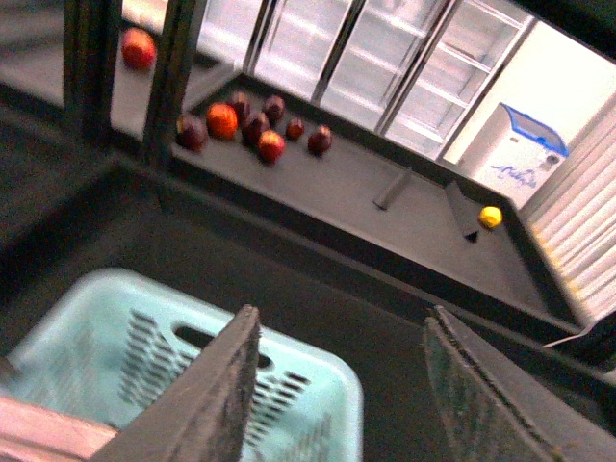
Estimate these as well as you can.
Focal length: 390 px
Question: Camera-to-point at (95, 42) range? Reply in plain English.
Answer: 640 mm from the camera.

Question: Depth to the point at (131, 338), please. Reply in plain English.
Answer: The depth is 402 mm.

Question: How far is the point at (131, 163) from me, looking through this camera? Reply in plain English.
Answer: Roughly 778 mm.

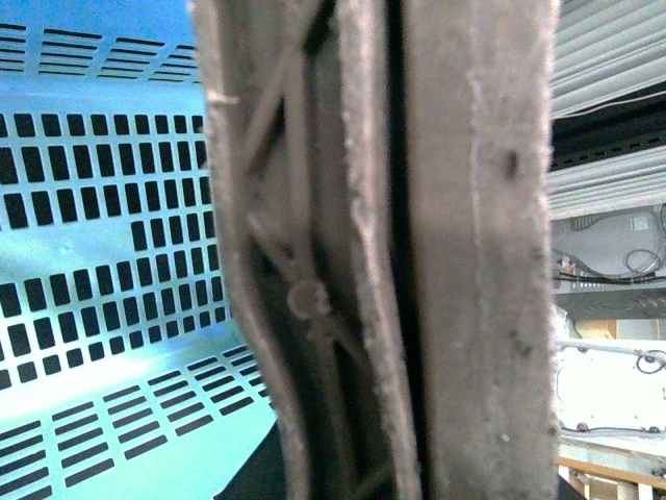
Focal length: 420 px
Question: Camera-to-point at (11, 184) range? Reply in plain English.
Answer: 234 mm from the camera.

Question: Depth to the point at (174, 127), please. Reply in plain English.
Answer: The depth is 289 mm.

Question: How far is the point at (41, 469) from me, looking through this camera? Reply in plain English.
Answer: Roughly 227 mm.

